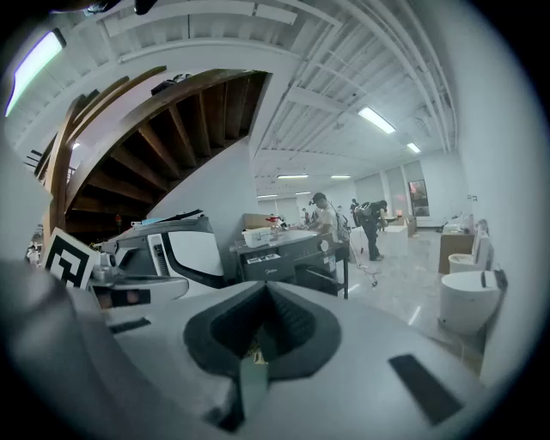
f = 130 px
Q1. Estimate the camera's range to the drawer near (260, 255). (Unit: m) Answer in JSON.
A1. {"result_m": 0.631}

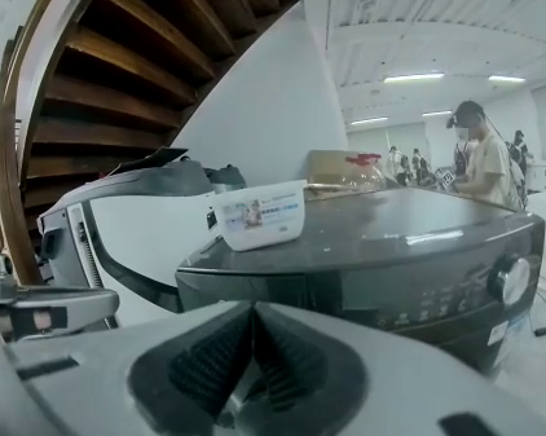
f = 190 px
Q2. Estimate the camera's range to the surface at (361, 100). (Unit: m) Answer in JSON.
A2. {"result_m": 3.463}

